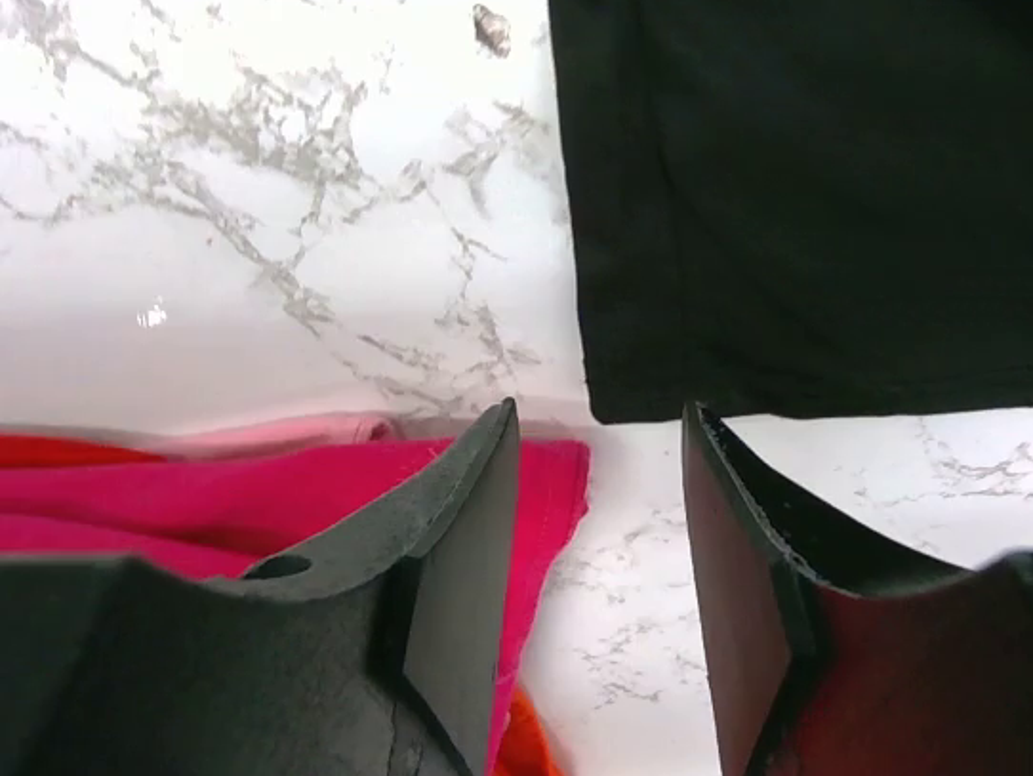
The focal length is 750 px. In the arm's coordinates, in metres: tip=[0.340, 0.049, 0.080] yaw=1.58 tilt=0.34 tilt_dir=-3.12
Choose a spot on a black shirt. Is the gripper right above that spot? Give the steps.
Black shirt: at (898, 136)
Spot straight below the gripper: (599, 277)
Gap right in the image ~ 0.076 m
Gap up in the image ~ 0.039 m
Image right, in the arm's axes = (cos(yaw), sin(yaw)) = (cos(1.58), sin(1.58)) = (-0.009, 1.000)
Image up, in the arm's axes = (-sin(yaw), cos(yaw)) = (-1.000, -0.009)
Move = gap right * image right + gap up * image up = 0.076 * (-0.009, 1.000) + 0.039 * (-1.000, -0.009) = (-0.040, 0.076) m
New position = tip + move = (0.340, 0.049) + (-0.040, 0.076) = (0.300, 0.125) m
Length of the move = sqrt((-0.040)**2 + 0.076**2) = 0.086 m
Lined up (within 0.02 m)? 0.086 >= 0.02, so no
